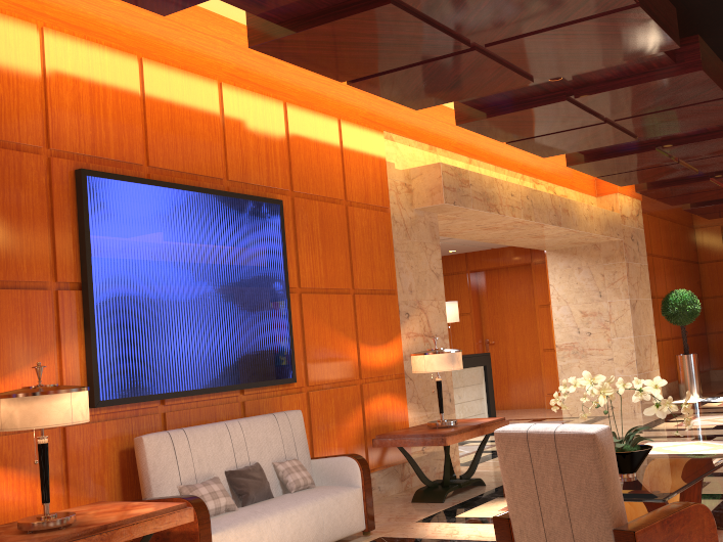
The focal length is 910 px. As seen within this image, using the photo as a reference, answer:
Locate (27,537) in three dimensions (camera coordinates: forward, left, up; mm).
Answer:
(4252, 1549, -1236)

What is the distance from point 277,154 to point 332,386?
1.98 meters

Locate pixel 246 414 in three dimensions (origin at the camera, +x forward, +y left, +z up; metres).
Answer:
(6.67, 0.84, -1.05)

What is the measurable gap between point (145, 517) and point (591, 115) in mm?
5448

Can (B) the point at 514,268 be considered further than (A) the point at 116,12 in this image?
Yes

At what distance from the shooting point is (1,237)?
512 cm

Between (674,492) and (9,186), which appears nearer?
(674,492)

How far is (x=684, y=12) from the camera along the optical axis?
824 centimetres

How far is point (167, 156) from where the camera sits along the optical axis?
6292 millimetres

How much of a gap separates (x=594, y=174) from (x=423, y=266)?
3.19 metres

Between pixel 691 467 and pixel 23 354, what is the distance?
153 inches

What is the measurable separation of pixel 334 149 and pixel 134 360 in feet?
10.1

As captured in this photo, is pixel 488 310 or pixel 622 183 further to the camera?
pixel 488 310

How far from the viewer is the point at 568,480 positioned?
3560 mm

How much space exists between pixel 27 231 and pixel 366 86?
2702 millimetres

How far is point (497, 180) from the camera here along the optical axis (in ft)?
33.8

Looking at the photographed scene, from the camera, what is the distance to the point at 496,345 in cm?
1720

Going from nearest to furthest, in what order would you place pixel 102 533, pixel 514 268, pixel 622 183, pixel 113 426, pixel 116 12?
pixel 102 533
pixel 113 426
pixel 116 12
pixel 622 183
pixel 514 268

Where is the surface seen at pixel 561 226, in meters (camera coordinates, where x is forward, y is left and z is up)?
(11.94, -2.66, 0.59)

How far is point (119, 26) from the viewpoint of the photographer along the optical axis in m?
6.10

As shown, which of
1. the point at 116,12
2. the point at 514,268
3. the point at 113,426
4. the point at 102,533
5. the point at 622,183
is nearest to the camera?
the point at 102,533

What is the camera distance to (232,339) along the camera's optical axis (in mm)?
6562

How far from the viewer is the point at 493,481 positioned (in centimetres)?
856
